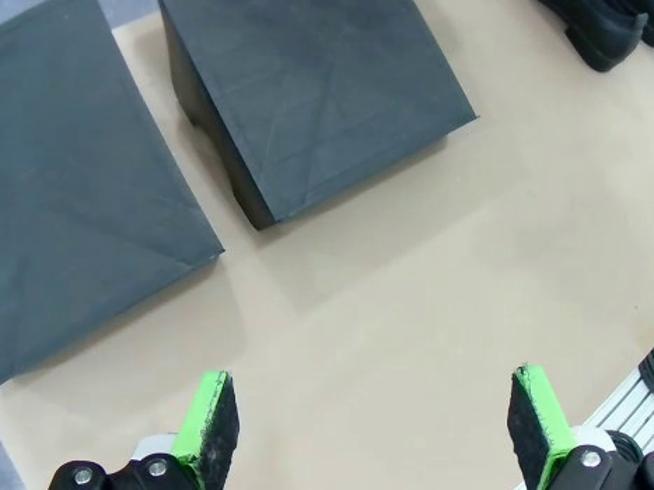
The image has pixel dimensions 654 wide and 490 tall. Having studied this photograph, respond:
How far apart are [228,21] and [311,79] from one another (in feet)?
0.28

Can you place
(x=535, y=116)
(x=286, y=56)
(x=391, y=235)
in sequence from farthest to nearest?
(x=535, y=116) > (x=391, y=235) > (x=286, y=56)

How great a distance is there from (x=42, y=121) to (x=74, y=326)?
6.07 inches

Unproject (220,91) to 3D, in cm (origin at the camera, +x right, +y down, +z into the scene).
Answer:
(-8.4, -11.9, 37.7)

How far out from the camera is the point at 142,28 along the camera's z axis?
0.48m

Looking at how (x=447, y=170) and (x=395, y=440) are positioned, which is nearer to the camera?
(x=395, y=440)

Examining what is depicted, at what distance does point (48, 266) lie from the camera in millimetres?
330

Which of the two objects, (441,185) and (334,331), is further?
(441,185)

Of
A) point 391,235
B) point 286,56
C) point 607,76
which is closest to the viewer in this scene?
point 286,56

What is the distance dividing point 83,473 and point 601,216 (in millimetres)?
558

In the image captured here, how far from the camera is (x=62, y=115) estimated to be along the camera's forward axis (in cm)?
33.7

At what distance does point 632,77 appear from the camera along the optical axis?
0.59 metres

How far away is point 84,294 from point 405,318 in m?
0.27

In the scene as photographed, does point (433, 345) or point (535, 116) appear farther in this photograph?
point (535, 116)

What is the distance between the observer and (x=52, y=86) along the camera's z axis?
0.34m

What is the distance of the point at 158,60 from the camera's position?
0.47 m

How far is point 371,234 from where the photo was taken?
0.46 meters

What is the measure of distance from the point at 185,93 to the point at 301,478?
348mm

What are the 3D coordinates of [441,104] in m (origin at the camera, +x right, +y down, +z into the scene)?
(0.102, -0.127, 0.435)

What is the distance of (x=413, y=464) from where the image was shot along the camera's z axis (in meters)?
0.41

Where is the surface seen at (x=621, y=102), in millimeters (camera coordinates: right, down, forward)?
(384, -188, 569)

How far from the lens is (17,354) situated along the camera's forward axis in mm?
318

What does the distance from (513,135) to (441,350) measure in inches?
9.86
